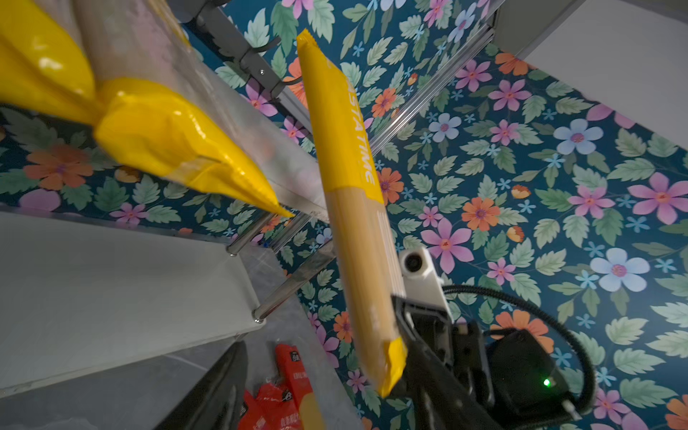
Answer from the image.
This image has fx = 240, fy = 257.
Find the distance between point (215, 245) and the camera.
[A] 14.9 cm
[B] 54.0 cm
[C] 28.4 cm
[D] 102.8 cm
B
Give me the depth of point (389, 283).
[A] 8.6 cm
[B] 17.8 cm
[C] 4.1 cm
B
In this picture, how far from the camera is point (426, 214)?
[A] 40.5 cm
[B] 22.9 cm
[C] 126.4 cm
[D] 71.5 cm
D
How far is point (215, 245) from point (389, 283)?
[A] 47.2 cm
[B] 100.7 cm
A
Could you check which is nearer to the camera, point (247, 187) or point (295, 378)?
[A] point (247, 187)
[B] point (295, 378)
A
the depth at point (382, 391)?
[A] 15.4 cm
[B] 7.7 cm
A
